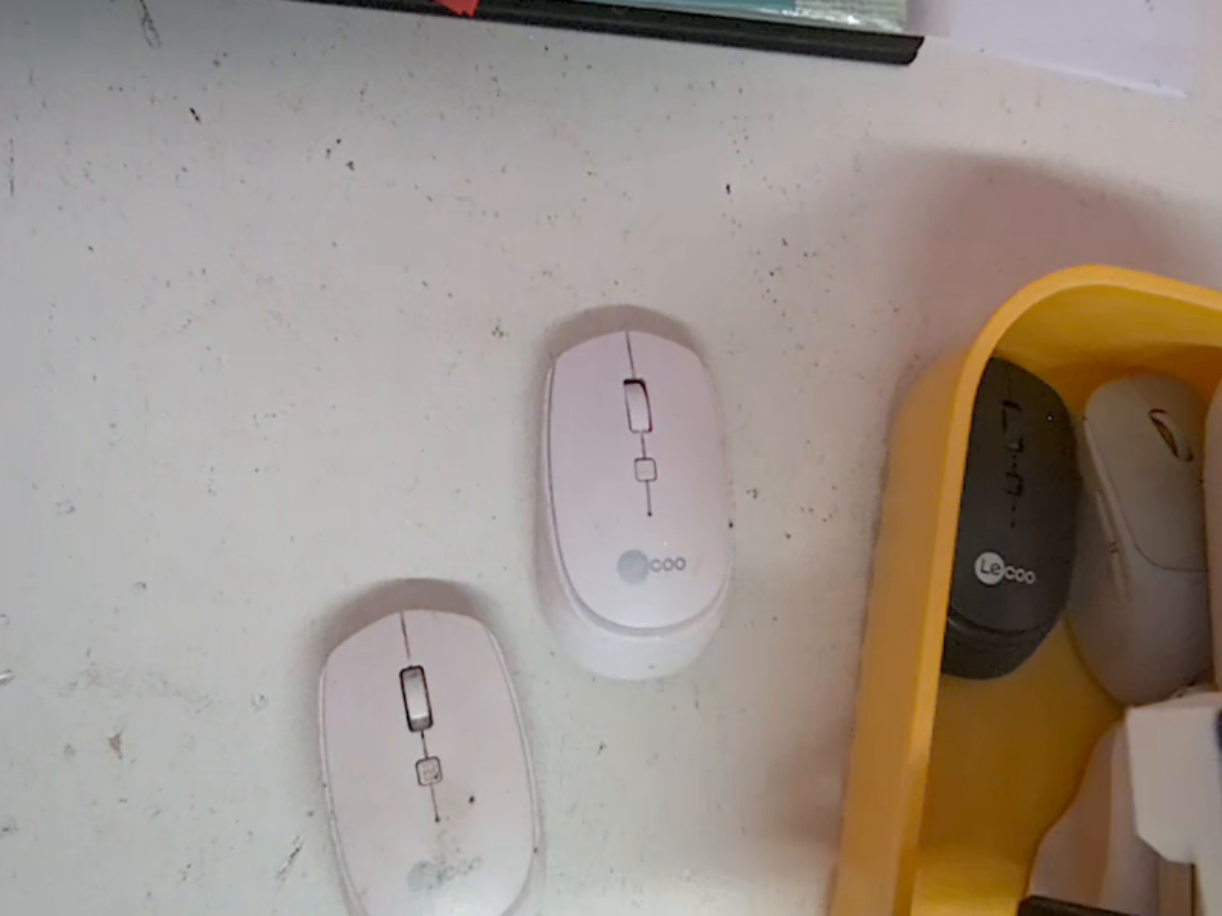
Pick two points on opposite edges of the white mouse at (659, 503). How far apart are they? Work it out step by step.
Physical size ≈ 5.7 cm
Edge pixels: (542, 503), (730, 503)
Size in pixels = 730 - 542 = 188 px
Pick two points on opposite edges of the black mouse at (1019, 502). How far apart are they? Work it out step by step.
Physical size ≈ 9.3 cm
Edge pixels: (997, 677), (1036, 377)
Size in pixels = √((1036 - 997)² + (677 - 377)²) = 303 px
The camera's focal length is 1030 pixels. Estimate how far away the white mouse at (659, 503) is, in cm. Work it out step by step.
Depth = focal length · physical size / size in pixels = 1030 · 5.7 / 188 = 31.2 cm
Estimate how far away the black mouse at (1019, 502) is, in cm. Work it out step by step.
Depth = focal length · physical size / size in pixels = 1030 · 9.3 / 303 = 31.6 cm
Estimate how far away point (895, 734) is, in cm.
29.9
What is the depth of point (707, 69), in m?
0.34
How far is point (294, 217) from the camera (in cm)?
31.2
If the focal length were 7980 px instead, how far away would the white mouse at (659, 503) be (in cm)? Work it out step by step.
Depth = focal length · physical size / size in pixels = 7980 · 5.7 / 188 = 241.9 cm
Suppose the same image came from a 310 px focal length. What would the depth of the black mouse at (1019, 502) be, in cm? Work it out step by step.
Depth = focal length · physical size / size in pixels = 310 · 9.3 / 303 = 9.5 cm
